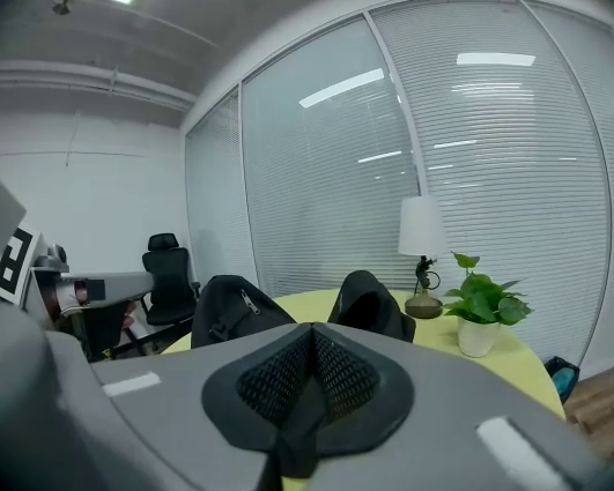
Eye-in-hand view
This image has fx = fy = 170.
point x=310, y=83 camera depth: 0.819 meters.
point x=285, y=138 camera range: 0.971 meters.
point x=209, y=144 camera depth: 1.427 meters.
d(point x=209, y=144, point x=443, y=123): 1.849 meters.
